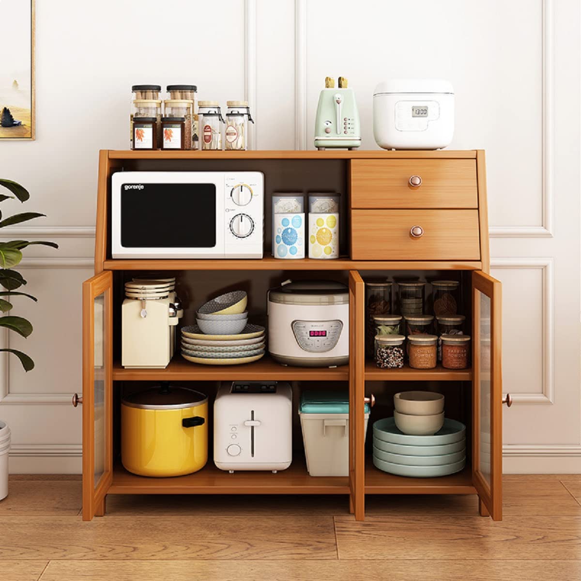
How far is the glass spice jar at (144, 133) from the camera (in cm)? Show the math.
Edges: (144, 117), (144, 150)
Real span ≈ 10.7 cm
Apparent span = 150 - 117 = 33 px
Focal length ≈ 800 px
Distance = focal length × real span / apparent span = 800 × 10.7 / 33 = 259.4 cm
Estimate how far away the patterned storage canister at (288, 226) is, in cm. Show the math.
Edges: (289, 192), (289, 259)
Real span ≈ 21.8 cm
Apparent span = 259 - 192 = 67 px
Distance = focal length × real span / apparent span = 800 × 21.8 / 67 = 260.3 cm
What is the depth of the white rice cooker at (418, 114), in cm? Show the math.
Edges: (372, 114), (455, 114)
Real span ≈ 26.5 cm
Apparent span = 455 - 372 = 83 px
Distance = focal length × real span / apparent span = 800 × 26.5 / 83 = 255.4 cm
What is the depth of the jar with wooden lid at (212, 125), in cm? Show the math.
Edges: (210, 100), (210, 150)
Real span ≈ 16.3 cm
Apparent span = 150 - 100 = 50 px
Distance = focal length × real span / apparent span = 800 × 16.3 / 50 = 260.8 cm
